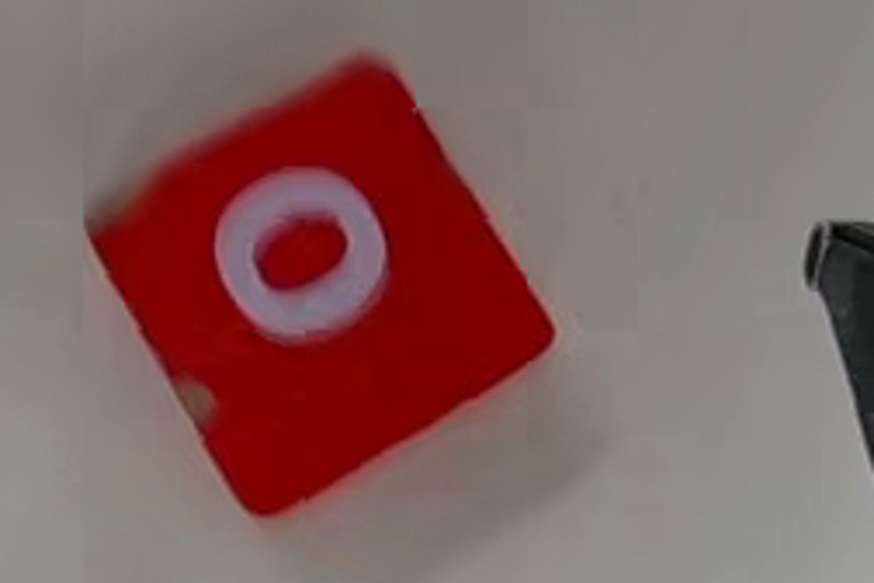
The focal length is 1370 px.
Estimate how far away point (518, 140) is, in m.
0.14
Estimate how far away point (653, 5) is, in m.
0.14
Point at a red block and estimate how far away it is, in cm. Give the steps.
Position in the image: (317, 275)
Edge pixels: (226, 129), (409, 435)
Size in pixels = sqrt((409 - 226)**2 + (435 - 129)**2) = 357 px
Physical size ~ 3.4 cm
Distance = focal length * physical size / size in pixels = 1370 * 3.4 / 357 = 13.0 cm
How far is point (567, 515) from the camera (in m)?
0.13
